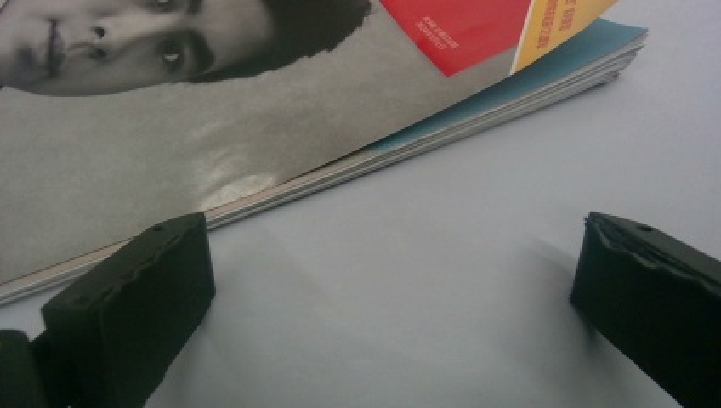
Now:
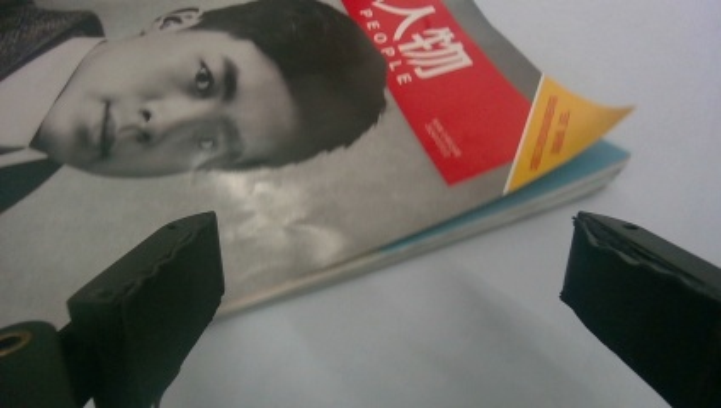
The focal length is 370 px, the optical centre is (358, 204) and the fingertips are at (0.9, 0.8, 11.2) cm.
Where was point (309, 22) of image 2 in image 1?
out of view
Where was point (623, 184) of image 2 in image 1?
[636, 72]
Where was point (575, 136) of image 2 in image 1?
[586, 10]
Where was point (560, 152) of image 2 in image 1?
[571, 26]
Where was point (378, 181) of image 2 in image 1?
[367, 79]
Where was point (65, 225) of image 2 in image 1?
[8, 147]
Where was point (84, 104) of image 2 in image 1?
[26, 24]
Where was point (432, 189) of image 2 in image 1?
[429, 81]
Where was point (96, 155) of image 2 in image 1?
[42, 74]
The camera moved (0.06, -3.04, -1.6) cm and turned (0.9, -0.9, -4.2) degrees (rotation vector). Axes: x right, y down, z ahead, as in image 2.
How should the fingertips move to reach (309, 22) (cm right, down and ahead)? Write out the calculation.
Same point in image 1: out of view, so can't triangulate
Estimated depth ≈ 18.3 cm
Right of the camera = (x - centre x) * depth / focal length = (309 - 358) * 18.3 / 370 = -2.4 cm
Down from the camera = (y - centre y) * depth / focal length = (22 - 204) * 18.3 / 370 = -9.0 cm
Offset = (right, down, depth) - fingertips = (-2.4, -9.0, 18.3) - (0.9, 0.8, 11.2) = (-3.3, -9.8, 7.1) cm
Is that point where the fingertips would close? no
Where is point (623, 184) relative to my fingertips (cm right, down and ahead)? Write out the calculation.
Same point in image 1: (636, 72)
Lens distortion: small
With the camera's turn undone = (636, 72) rotated by (-0.9, 0.9, 4.2) degrees = (653, 98)
Shift in y = 98 - 184 = -86 px
Pixels from centre = 98 - 204 = -106 px
Depth = (focal length * move down - pixels from centre * move ahead) / shift = (370 * (-3.04) - (-106) * (-1.6)) / (-86) = (-1124.8 - 169.6) / (-86) = -1294.4 / (-86) = 15.1 cm
Right of the camera = (x - centre x) * depth / focal length = (623 - 358) * 15.1 / 370 = 10.8 cm
Down from the camera = (y - centre y) * depth / focal length = (184 - 204) * 15.1 / 370 = -0.8 cm
Offset = (right, down, depth) - fingertips = (10.8, -0.8, 15.1) - (0.9, 0.8, 11.2) = (9.9, -1.6, 3.9) cm
Is that point where the fingertips would close? no
